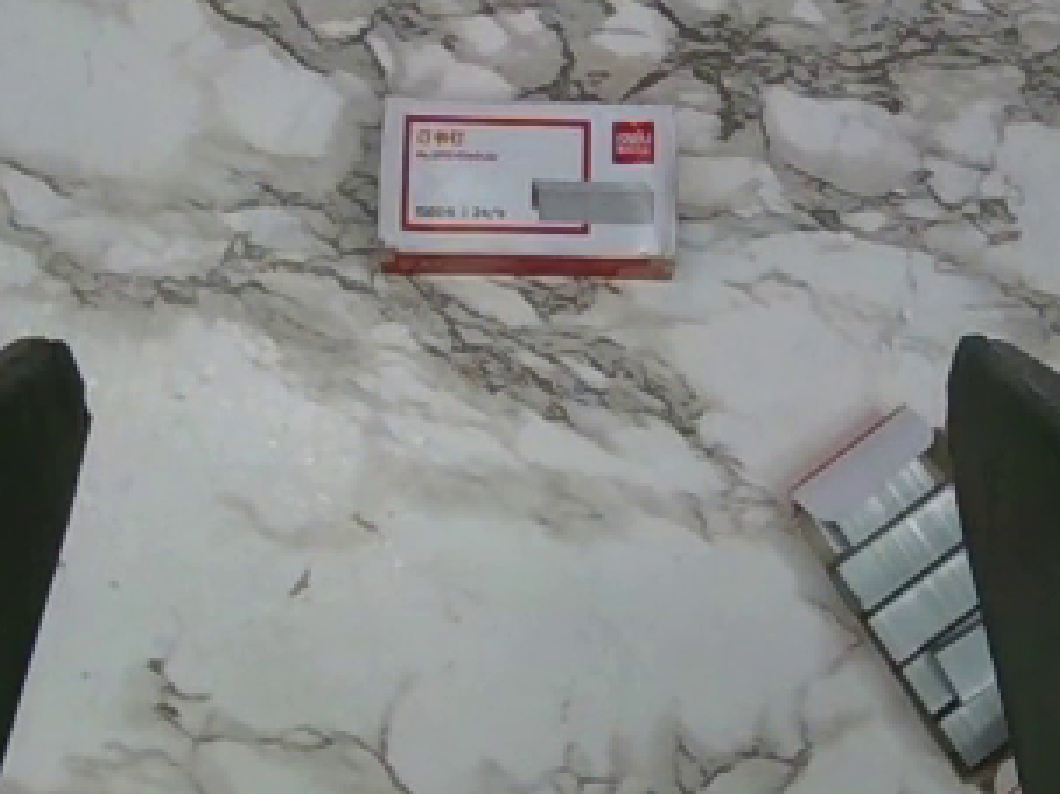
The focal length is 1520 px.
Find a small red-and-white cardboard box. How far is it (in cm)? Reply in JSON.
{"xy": [523, 190], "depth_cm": 34.5}
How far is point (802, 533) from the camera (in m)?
0.348
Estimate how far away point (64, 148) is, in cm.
35.7
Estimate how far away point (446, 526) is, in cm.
34.6
